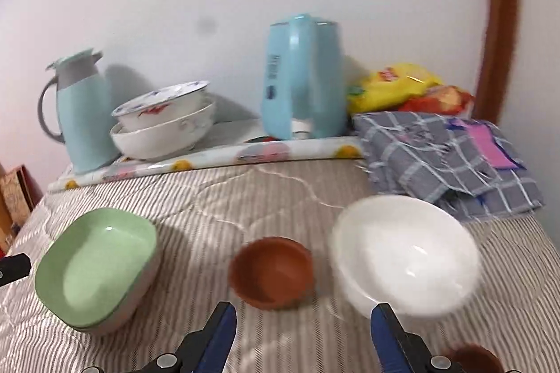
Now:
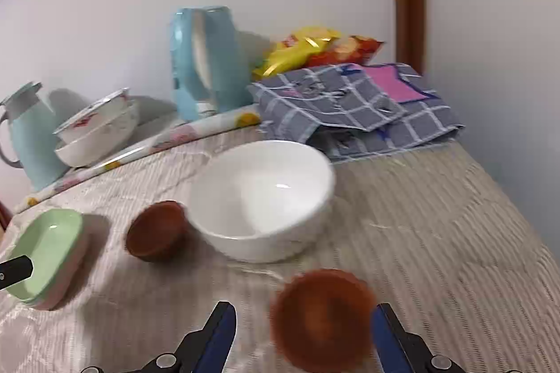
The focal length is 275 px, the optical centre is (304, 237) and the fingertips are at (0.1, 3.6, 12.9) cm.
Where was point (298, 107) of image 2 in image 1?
[421, 160]
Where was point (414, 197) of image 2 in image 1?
[510, 269]
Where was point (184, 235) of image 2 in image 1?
[310, 286]
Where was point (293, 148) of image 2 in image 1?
[436, 212]
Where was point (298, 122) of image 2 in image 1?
[423, 177]
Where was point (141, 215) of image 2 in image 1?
[247, 247]
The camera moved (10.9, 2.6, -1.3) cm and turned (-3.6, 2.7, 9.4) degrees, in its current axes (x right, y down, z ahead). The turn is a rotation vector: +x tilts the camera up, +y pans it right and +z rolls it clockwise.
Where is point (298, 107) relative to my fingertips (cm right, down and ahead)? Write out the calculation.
In image 1: (421, 160)
Lens distortion: too large to triangulate
Depth ~ 29.6 cm
Right of the camera ~ -0.6 cm
Down from the camera ~ -15.2 cm
From the fingertips = (right, down, depth) - fingertips = (-0.6, -15.2, 29.6) - (0.1, 3.6, 12.9) = (-0.7, -18.8, 16.7) cm
Would the fingertips close on that exact spot? no
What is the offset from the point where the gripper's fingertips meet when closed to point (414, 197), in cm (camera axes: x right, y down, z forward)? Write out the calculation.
In image 1: (510, 269)
Lens distortion: too large to triangulate
Depth ~ 27.2 cm
Right of the camera ~ 11.7 cm
Down from the camera ~ -4.3 cm
From the fingertips = (right, down, depth) - fingertips = (11.7, -4.3, 27.2) - (0.1, 3.6, 12.9) = (11.6, -7.9, 14.3) cm
Would the fingertips close on that exact spot? no
